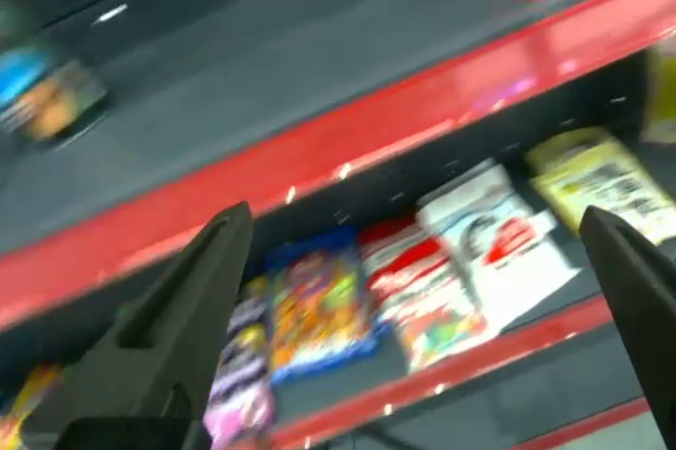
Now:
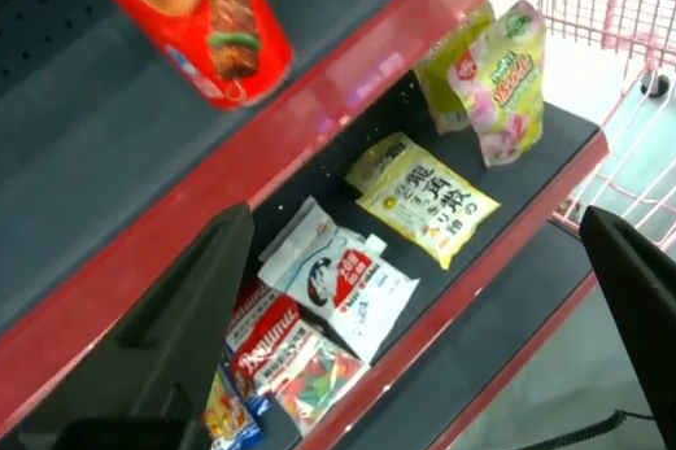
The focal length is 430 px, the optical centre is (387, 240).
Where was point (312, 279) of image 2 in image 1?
[468, 232]
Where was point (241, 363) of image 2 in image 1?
[377, 283]
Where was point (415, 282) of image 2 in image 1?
[577, 270]
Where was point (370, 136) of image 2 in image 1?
[563, 123]
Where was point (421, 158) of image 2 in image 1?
[618, 157]
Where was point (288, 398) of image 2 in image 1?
[408, 332]
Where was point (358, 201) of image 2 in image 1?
[534, 179]
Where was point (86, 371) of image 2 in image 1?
on the gripper
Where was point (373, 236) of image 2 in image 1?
[543, 214]
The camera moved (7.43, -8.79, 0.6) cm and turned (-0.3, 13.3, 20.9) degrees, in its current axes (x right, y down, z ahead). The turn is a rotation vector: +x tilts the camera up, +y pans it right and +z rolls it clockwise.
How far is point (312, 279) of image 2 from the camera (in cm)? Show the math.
Match in image 1: (468, 232)
Lens distortion: small
Without the rotation = (468, 232) rotated by (0.3, -13.3, -20.9) degrees = (361, 220)
Shift in y = 220 - 279 = -59 px
Pixels from centre = 220 - 240 = -20 px
Depth = (focal length * move down - pixels from centre * move ahead) / shift = (430 * (-8.79) - (-20) * 0.6) / (-59) = (-3779.7 - (-12)) / (-59) = -3767.7 / (-59) = 63.9 cm
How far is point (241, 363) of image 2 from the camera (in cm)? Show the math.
Match in image 1: (377, 283)
Lens distortion: small
Without the rotation = (377, 283) rotated by (0.3, -13.3, -20.9) degrees = (293, 301)
Shift in y = 301 - 363 = -62 px
Pixels from centre = 301 - 240 = 61 px
Depth = (focal length * move down - pixels from centre * move ahead) / shift = (430 * (-8.79) - 61 * 0.6) / (-62) = (-3779.7 - 36.6) / (-62) = -3816.3 / (-62) = 61.6 cm
